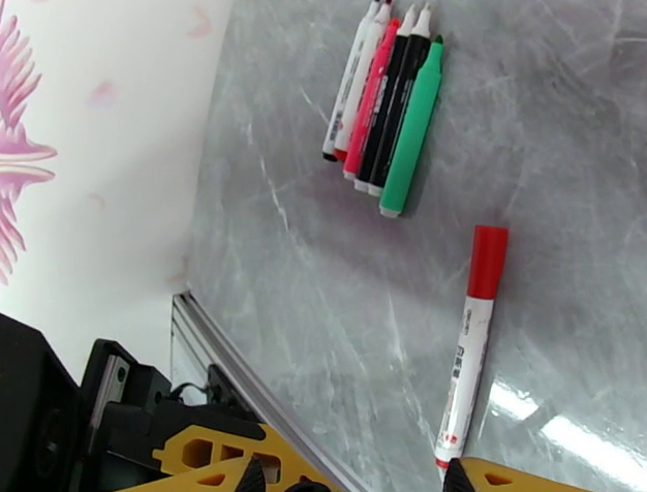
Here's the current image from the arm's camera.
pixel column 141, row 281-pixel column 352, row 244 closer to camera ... pixel column 352, row 244
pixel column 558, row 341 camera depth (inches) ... 7.5
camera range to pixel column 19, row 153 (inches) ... 20.6
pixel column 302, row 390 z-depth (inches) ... 15.1
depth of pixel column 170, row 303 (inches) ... 28.9
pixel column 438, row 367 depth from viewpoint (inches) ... 10.0
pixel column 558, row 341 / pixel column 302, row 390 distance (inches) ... 9.9
